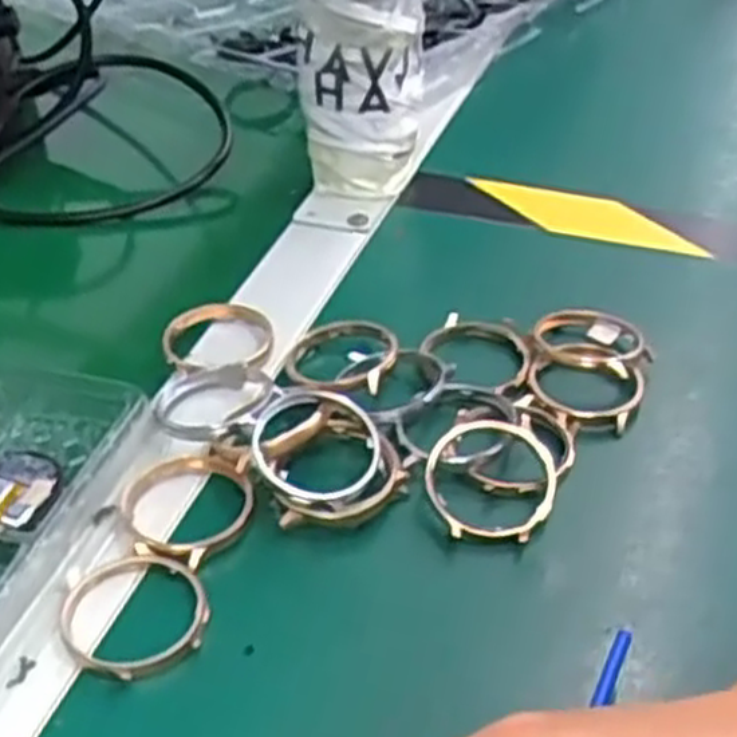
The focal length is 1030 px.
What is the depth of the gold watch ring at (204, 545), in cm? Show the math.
Endpoints: (137, 545), (237, 466)
True span ≈ 4.4 cm
Span in the image = √((237 - 137)² + (545 - 466)²) = 127 px
Depth = focal length · true span / span in the image = 1030 · 4.4 / 127 = 35.7 cm
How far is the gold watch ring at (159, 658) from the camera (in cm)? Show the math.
Endpoints: (58, 615), (211, 615)
True span ≈ 4.8 cm
Span in the image = 211 - 58 = 153 px
Depth = focal length · true span / span in the image = 1030 · 4.8 / 153 = 32.3 cm
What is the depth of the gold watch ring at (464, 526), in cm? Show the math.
Endpoints: (422, 478), (558, 478)
True span ≈ 4.8 cm
Span in the image = 558 - 422 = 136 px
Depth = focal length · true span / span in the image = 1030 · 4.8 / 136 = 36.4 cm
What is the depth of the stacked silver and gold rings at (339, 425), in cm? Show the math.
Endpoints: (249, 457), (401, 458)
True span ≈ 5.4 cm
Span in the image = √((401 - 249)² + (458 - 457)²) = 152 px
Depth = focal length · true span / span in the image = 1030 · 5.4 / 152 = 36.6 cm
